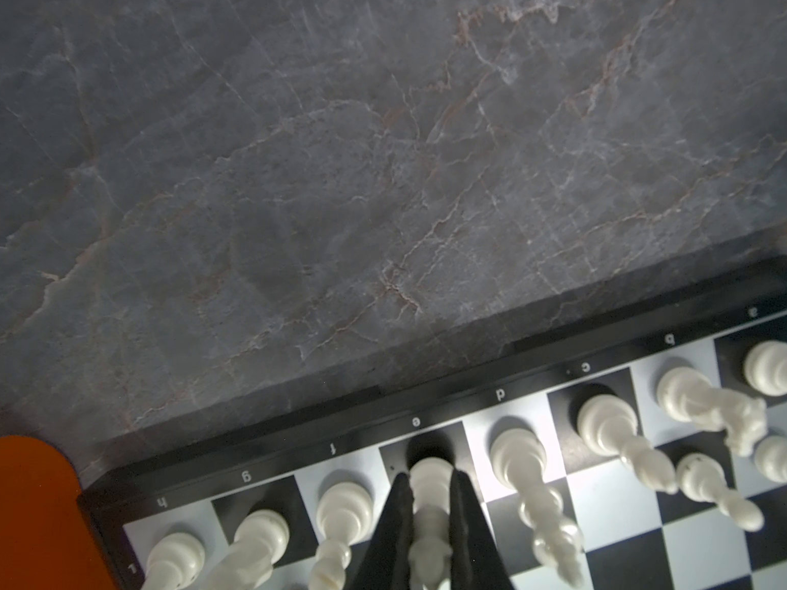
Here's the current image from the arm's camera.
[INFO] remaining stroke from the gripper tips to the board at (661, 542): 0.6 inches
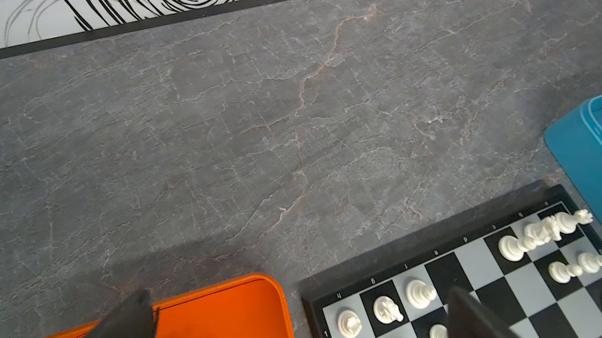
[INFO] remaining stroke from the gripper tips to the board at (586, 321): 3.9 inches
